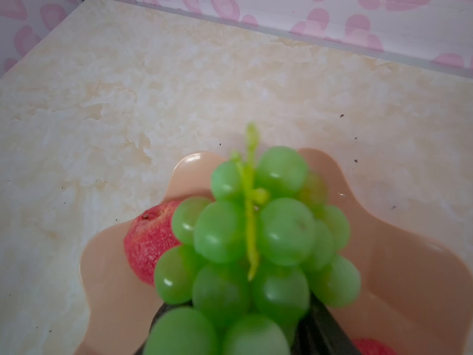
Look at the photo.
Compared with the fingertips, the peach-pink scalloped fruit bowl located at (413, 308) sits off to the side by 10.3 cm right.
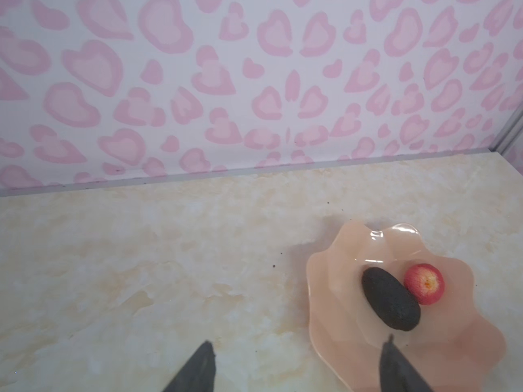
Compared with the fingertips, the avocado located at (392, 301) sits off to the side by 13.3 cm right.
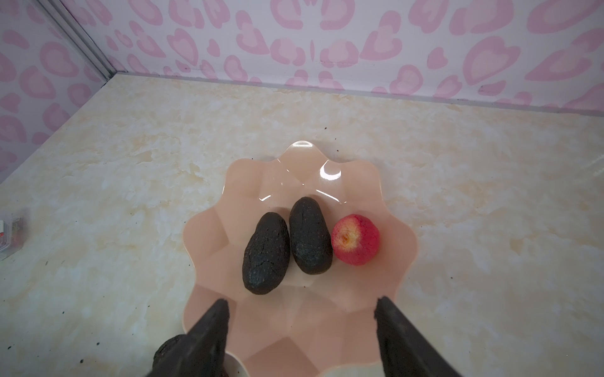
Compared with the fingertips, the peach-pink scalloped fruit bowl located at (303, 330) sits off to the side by 0.5 cm right.
